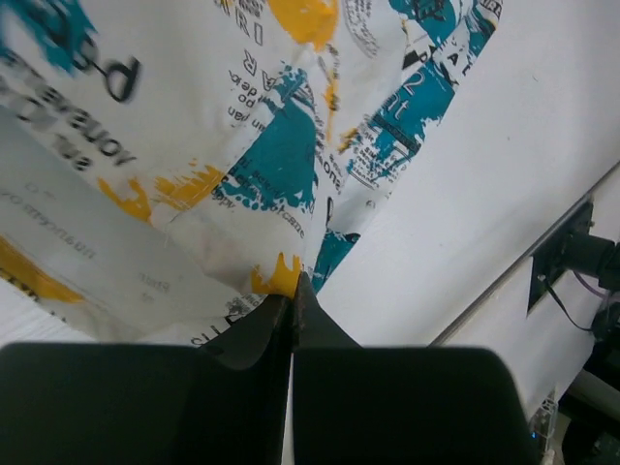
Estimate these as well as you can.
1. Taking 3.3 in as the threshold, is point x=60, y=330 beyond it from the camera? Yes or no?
Yes
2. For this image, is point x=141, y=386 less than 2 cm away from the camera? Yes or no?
No
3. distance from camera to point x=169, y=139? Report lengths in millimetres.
175
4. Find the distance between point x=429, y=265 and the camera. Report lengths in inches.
16.0
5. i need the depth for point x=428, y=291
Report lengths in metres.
0.420
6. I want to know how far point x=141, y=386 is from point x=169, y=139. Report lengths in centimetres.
16.2
